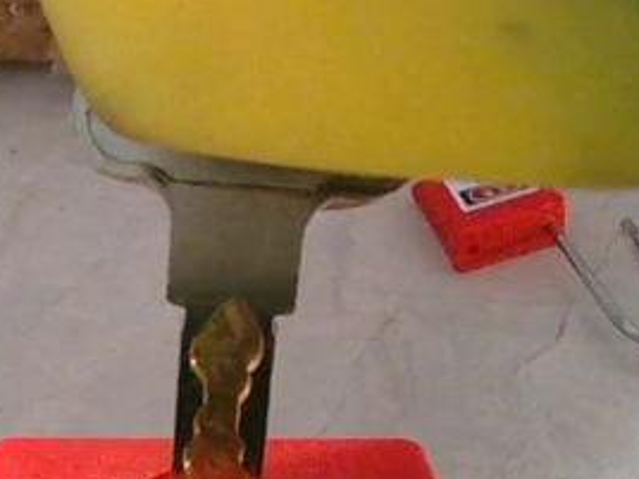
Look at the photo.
Input: Which is closer to where the photo was taken from, the surface at (425, 368) or the slim metal key seen at (222, 389)?
[a] the surface at (425, 368)
[b] the slim metal key seen at (222, 389)
Output: [b] the slim metal key seen at (222, 389)
Input: Please give distance of the surface at (79, 187) from the surface at (425, 368).
[a] 74 centimetres
[b] 18 centimetres
[c] 36 centimetres
[d] 153 centimetres
Output: [b] 18 centimetres
Input: Does the surface at (613, 325) fall at a range of less than 19 centimetres from the camera?
[a] Yes
[b] No
Output: [b] No
Input: Distance of the surface at (408, 113) from the lens?
[a] 4 centimetres
[b] 11 centimetres
[c] 3 centimetres
[d] 7 centimetres
Output: [a] 4 centimetres
